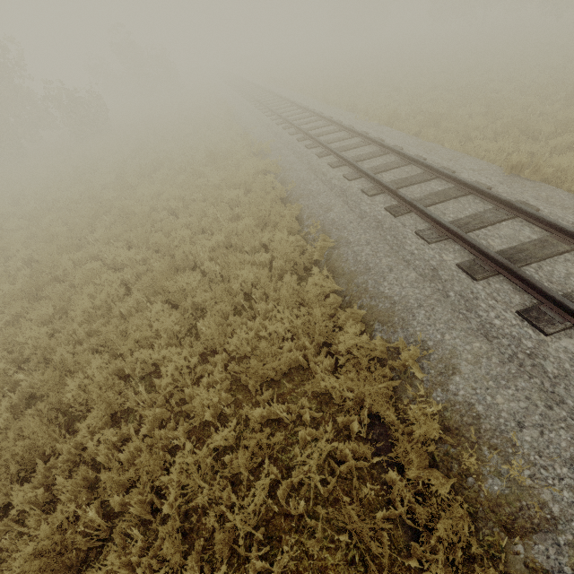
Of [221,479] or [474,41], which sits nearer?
[221,479]

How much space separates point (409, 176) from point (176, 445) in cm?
820

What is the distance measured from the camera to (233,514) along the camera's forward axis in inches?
125

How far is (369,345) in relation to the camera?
4.55 m

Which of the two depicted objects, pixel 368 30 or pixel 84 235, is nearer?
pixel 84 235

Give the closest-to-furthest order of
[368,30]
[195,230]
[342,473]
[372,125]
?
1. [342,473]
2. [195,230]
3. [372,125]
4. [368,30]

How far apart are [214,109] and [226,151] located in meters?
12.2

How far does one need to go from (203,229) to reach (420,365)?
7383mm

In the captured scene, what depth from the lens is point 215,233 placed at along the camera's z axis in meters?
8.03

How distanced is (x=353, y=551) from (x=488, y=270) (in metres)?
4.43

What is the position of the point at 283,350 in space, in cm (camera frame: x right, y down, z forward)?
(-5, 105, 476)

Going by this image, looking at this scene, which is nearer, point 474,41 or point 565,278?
point 565,278

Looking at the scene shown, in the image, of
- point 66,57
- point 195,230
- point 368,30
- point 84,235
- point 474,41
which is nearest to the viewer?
point 195,230

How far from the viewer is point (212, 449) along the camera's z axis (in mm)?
3959

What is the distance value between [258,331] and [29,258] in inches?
335

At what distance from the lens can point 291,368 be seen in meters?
4.87

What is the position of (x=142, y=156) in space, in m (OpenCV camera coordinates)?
(-7.66, -6.91, 15.19)

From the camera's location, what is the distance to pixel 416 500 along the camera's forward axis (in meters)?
3.33

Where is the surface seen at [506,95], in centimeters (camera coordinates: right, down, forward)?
(1013, -885, 1326)

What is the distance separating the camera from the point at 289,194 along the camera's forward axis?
9109 mm

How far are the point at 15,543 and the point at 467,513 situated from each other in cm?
545

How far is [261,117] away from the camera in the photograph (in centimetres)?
1700

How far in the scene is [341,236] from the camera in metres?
6.65
